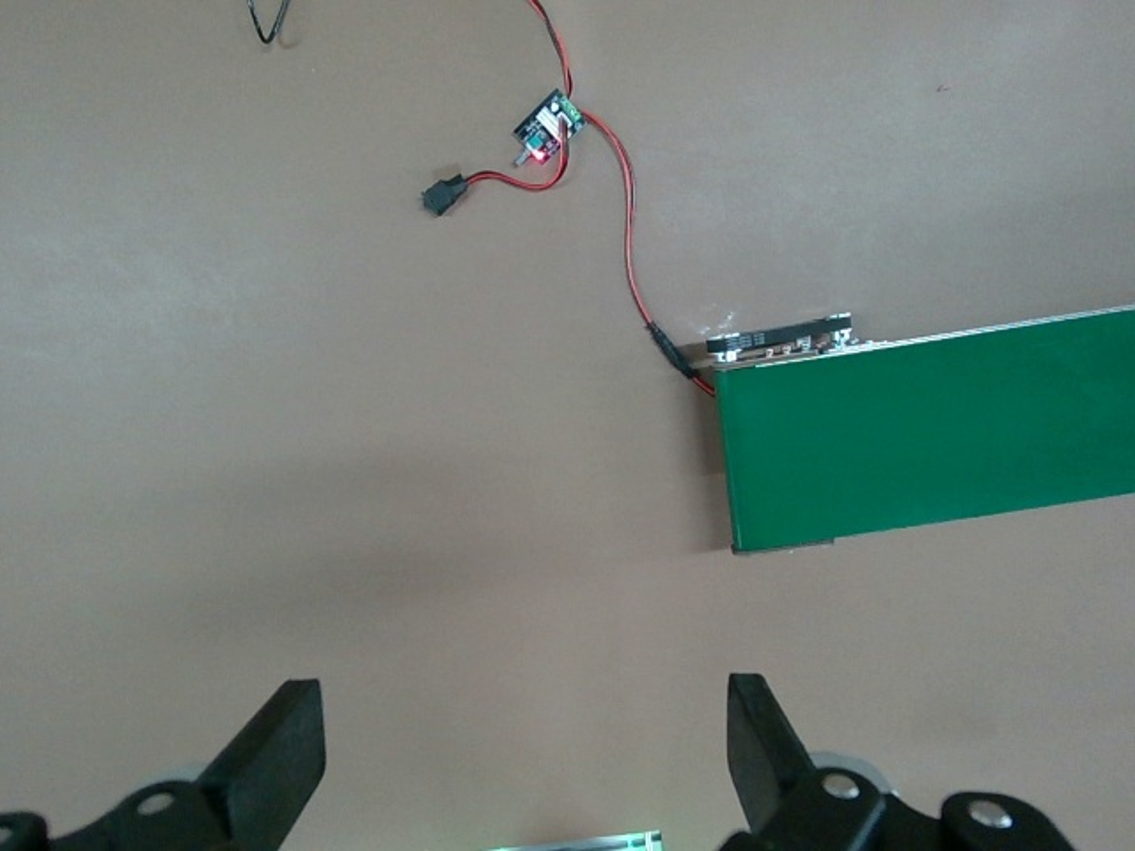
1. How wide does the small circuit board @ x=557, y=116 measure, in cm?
About 3.5 cm, judging by the image.
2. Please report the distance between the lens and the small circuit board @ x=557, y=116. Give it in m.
About 0.553 m.
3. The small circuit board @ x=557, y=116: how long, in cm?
6.2 cm end to end.
